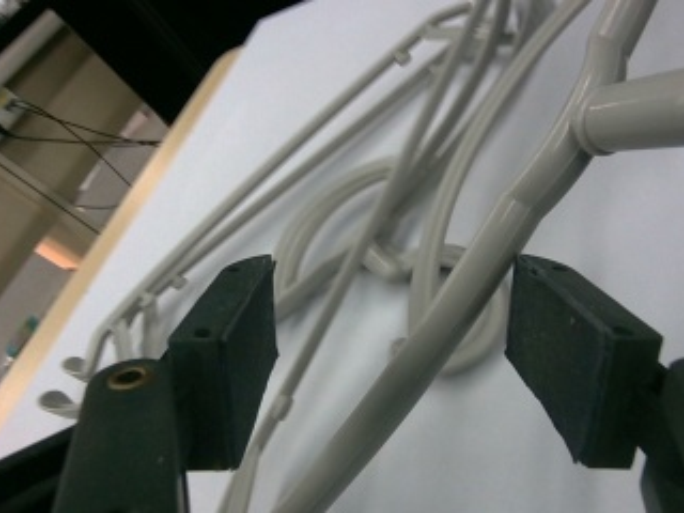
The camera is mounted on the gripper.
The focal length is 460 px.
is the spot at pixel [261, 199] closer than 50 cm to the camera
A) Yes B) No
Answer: A
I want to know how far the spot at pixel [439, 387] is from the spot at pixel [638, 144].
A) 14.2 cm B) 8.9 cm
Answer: A
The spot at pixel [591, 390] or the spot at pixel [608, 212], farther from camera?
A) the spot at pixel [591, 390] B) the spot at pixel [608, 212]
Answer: B
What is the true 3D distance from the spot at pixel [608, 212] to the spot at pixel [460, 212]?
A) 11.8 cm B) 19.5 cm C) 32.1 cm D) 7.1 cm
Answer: D
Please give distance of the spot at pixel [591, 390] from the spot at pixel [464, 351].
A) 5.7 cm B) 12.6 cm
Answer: B
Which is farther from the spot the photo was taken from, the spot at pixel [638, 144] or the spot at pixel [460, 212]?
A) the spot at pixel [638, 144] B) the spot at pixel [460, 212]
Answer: B
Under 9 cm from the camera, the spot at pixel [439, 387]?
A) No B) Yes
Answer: A
